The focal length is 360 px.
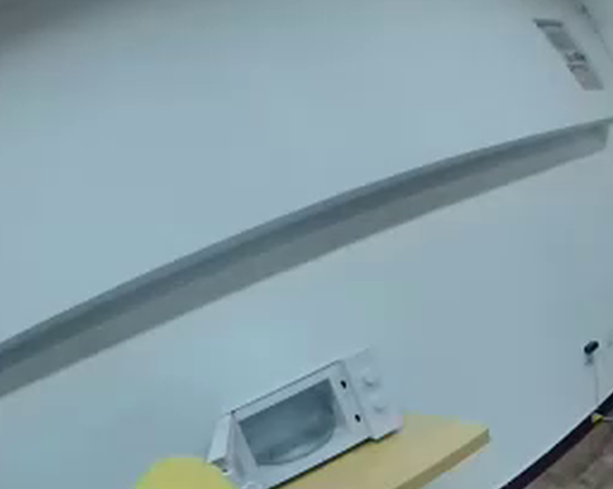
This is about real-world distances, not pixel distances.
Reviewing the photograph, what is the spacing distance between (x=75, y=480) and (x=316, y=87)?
1875 millimetres

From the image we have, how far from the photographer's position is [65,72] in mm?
1364

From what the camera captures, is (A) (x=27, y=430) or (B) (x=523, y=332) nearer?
(A) (x=27, y=430)

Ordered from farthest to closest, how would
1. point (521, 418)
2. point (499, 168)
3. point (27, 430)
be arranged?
point (499, 168) > point (521, 418) > point (27, 430)

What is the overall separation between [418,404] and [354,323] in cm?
43.1

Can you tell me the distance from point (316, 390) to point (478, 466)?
3.134ft

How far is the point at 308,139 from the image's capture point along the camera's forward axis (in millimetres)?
1490

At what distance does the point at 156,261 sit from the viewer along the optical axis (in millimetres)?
1165

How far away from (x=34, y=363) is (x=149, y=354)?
1.556ft

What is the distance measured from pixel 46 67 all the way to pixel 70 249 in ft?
2.998

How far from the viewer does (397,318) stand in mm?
1502

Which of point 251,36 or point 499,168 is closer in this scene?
point 251,36

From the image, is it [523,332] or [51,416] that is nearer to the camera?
[51,416]

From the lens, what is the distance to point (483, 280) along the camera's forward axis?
5.530 feet

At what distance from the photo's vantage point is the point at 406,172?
1.576 metres

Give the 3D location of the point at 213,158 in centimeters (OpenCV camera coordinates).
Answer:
(-32.9, -32.8, 135.9)

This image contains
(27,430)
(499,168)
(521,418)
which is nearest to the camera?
(27,430)

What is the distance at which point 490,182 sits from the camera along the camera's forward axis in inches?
74.69

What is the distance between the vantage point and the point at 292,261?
146.5 cm

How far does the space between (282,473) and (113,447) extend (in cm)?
67.8

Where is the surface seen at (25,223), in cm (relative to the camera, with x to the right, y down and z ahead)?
(-99.8, -14.9, 109.5)

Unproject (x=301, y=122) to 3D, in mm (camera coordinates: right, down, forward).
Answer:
(-7, -481, 1512)

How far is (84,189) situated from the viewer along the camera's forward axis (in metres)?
1.196
